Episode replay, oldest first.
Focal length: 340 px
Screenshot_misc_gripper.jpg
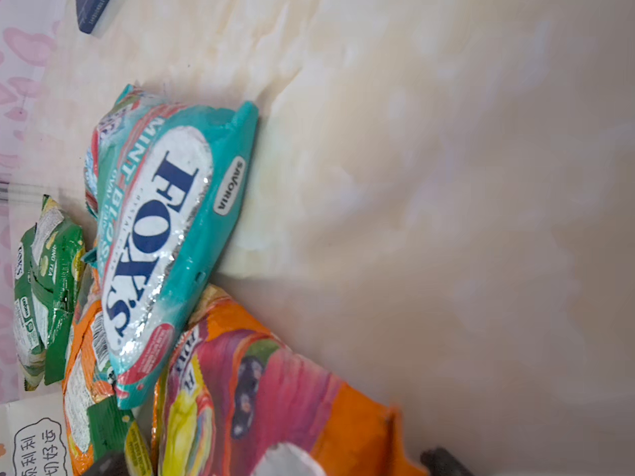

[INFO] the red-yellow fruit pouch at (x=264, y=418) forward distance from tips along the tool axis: 1.0 cm
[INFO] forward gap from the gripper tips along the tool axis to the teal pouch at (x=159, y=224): 7.4 cm
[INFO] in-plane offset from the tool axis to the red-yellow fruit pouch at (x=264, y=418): left: 0.1 cm, up: 0.8 cm
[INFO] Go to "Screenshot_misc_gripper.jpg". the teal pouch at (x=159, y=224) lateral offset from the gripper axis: left: 4.6 cm
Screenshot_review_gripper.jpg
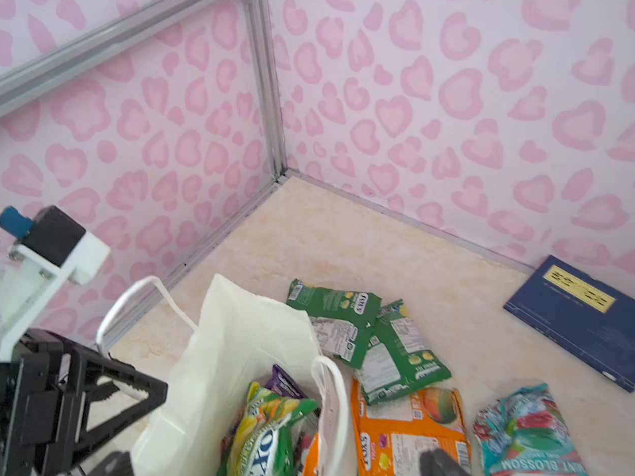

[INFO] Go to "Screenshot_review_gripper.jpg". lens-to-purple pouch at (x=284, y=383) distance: 44.9 cm
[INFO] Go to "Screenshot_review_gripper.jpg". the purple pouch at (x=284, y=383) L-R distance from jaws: right: 1.9 cm
